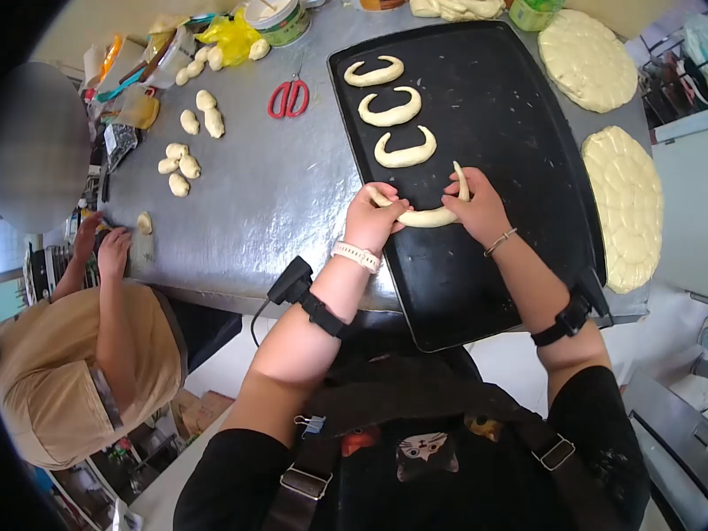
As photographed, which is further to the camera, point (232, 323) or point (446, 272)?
point (232, 323)

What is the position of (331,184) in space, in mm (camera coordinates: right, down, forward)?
(-43, -146, 478)

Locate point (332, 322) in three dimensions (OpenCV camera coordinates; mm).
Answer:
(-28, 70, 330)

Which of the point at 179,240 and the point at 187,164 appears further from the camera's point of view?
the point at 179,240

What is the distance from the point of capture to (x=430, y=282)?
444 mm

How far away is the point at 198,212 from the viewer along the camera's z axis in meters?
0.560

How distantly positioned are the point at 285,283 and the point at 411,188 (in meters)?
0.259

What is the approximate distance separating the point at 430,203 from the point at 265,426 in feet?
1.347

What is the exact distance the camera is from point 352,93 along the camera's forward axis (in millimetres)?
436

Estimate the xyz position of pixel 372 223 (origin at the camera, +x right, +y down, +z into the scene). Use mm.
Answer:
(24, -54, 352)

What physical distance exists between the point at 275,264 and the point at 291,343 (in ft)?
0.826

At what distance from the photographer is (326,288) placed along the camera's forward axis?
13.21 inches

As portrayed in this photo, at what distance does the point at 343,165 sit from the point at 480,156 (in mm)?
245

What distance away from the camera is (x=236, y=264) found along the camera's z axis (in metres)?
0.551

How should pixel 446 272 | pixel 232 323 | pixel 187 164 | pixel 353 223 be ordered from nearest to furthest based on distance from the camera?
pixel 353 223
pixel 446 272
pixel 187 164
pixel 232 323

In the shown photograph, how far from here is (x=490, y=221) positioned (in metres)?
0.327

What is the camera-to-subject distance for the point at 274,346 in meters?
0.317

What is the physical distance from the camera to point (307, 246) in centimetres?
50.7

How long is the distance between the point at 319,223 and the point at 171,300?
1.532 ft

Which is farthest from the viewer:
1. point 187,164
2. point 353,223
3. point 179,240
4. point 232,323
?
point 232,323

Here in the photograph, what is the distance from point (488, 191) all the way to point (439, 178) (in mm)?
117

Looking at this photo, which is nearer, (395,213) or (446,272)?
(395,213)

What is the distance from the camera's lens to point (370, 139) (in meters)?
0.441
